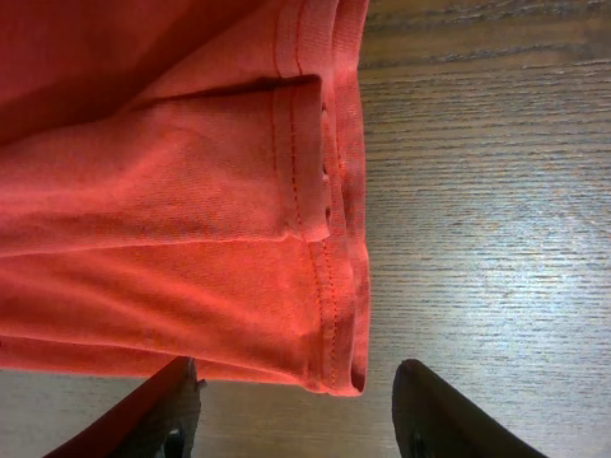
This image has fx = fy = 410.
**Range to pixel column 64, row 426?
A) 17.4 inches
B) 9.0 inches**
B) 9.0 inches

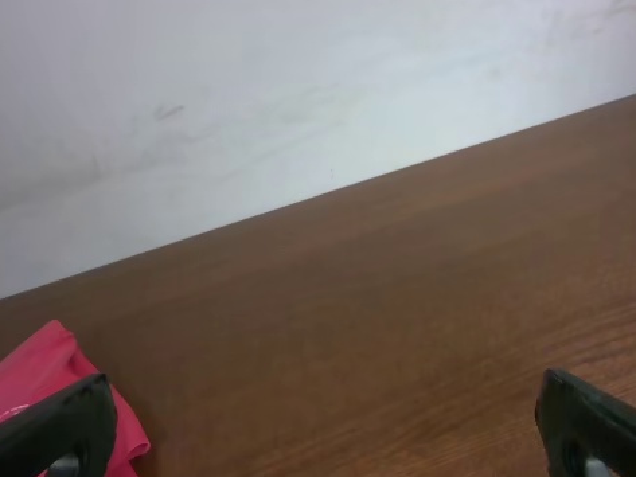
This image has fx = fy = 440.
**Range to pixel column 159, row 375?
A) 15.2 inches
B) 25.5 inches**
A) 15.2 inches

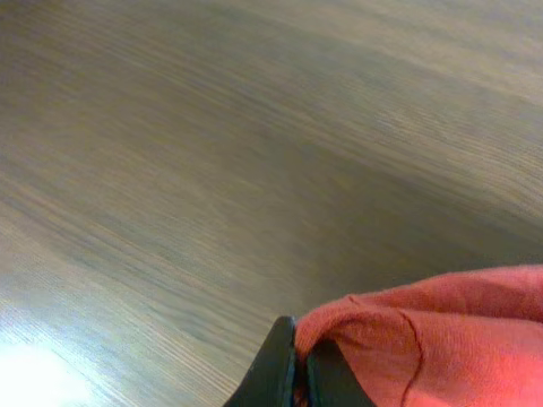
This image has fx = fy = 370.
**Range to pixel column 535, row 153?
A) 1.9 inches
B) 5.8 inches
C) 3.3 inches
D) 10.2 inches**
D) 10.2 inches

